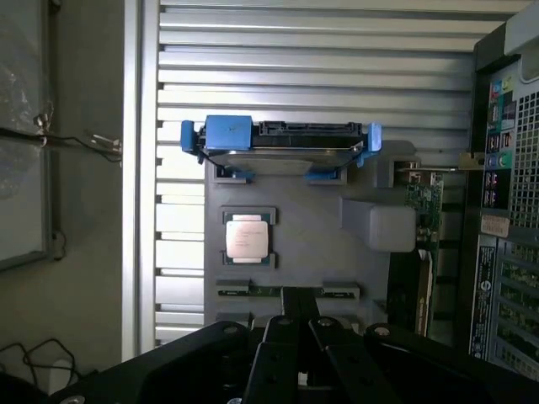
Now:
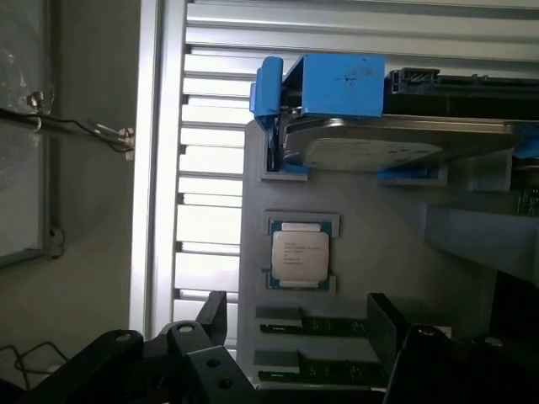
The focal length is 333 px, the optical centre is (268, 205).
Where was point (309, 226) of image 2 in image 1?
[253, 217]
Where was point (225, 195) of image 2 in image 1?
[192, 196]
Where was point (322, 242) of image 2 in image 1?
[263, 228]
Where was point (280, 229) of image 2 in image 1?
[231, 219]
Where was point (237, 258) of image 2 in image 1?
[202, 243]
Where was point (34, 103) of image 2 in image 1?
[40, 123]
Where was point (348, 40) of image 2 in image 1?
[280, 77]
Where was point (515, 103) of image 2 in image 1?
[328, 138]
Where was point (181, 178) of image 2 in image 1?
[158, 184]
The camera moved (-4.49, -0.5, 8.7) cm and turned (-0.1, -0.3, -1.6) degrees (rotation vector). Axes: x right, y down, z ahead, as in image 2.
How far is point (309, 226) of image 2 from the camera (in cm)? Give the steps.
Same point in image 1: (253, 217)
Lens distortion: small
Corrected for the turn = (253, 217) rotated by (0.1, 0.3, 1.6) degrees = (254, 216)
Disparity in x = 254 - 309 = -55 px
Pixels from centre = 254 - 268 = -14 px
Depth = (focal length * move right - pixels from centre * move ahead) / disparity = (333 * (-4.49) - (-14) * 8.7) / (-55) = (-1495.17 - (-121.8)) / (-55) = -1373.37 / (-55) = 25.0 cm
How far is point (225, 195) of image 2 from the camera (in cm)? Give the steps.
Same point in image 1: (192, 196)
Lens distortion: small
Corrected for the turn = (192, 196) rotated by (0.1, 0.3, 1.6) degrees = (194, 193)
Disparity in x = 194 - 225 = -31 px
Pixels from centre = 194 - 268 = -74 px
Depth = (focal length * move right - pixels from centre * move ahead) / disparity = (333 * (-4.49) - (-74) * 8.7) / (-31) = (-1495.17 - (-643.8)) / (-31) = -851.37 / (-31) = 27.5 cm
